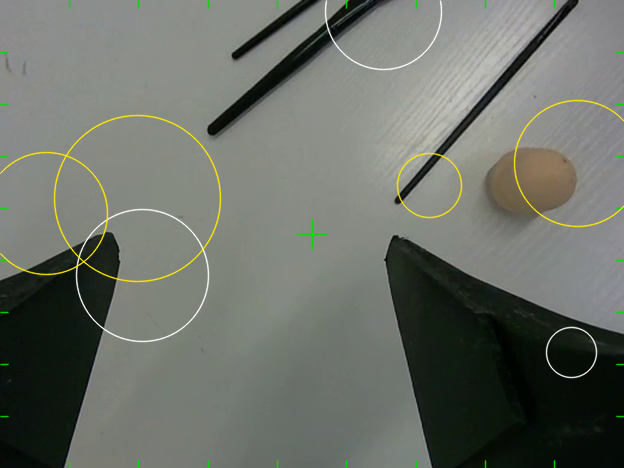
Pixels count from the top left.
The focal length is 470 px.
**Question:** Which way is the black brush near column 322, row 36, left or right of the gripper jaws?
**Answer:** right

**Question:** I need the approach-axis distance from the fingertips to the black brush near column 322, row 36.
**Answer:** about 7.7 in

